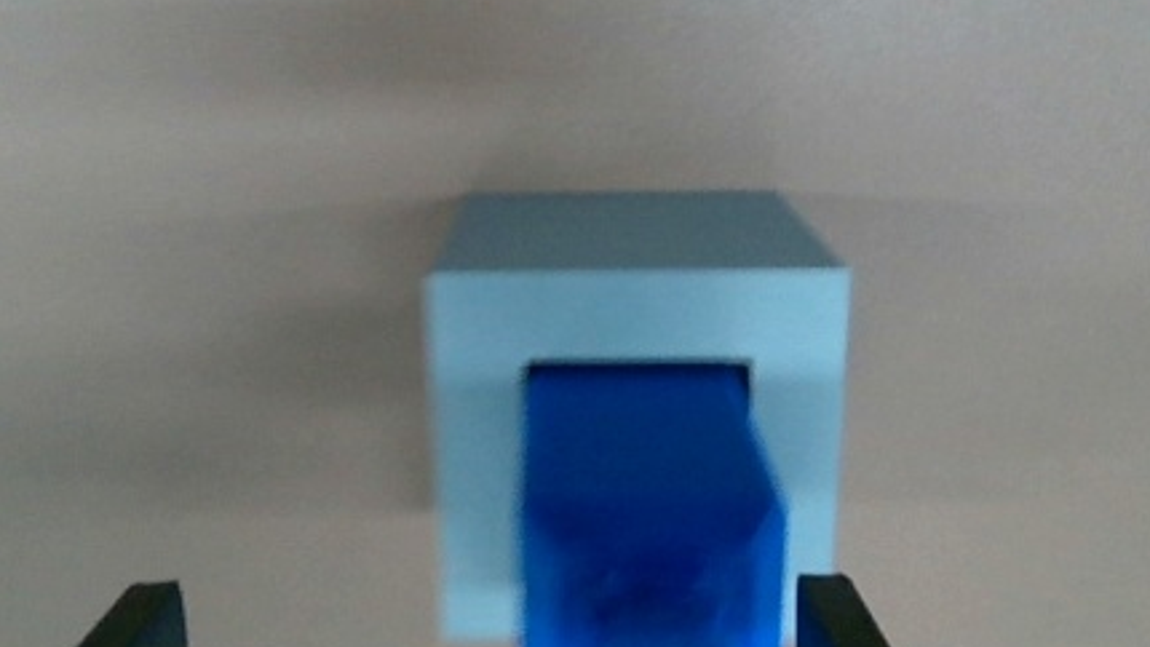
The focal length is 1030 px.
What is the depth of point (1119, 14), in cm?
28.3
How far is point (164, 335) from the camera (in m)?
0.304
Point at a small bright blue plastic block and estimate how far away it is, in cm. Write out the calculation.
Position in the image: (651, 506)
Opposite edges: (522, 554), (782, 554)
Apparent size = 782 − 522 = 260 px
Physical size ≈ 4.3 cm
Depth = focal length × physical size ÷ apparent size = 1030 × 4.3 ÷ 260 = 17.0 cm
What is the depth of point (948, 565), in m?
0.323
